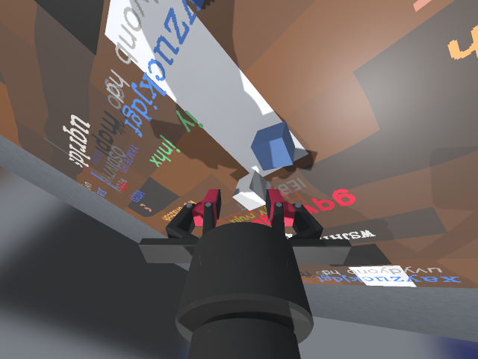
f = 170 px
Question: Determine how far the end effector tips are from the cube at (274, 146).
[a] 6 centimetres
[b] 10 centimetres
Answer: [a]

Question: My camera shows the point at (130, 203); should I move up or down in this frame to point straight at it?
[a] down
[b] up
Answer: [a]

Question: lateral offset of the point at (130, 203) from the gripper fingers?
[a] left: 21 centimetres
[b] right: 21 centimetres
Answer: [a]

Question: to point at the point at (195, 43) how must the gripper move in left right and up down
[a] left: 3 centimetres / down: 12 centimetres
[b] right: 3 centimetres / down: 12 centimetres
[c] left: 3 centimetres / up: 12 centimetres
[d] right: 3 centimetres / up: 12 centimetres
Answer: [c]

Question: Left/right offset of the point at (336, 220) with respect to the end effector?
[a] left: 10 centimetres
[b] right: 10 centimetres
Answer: [b]

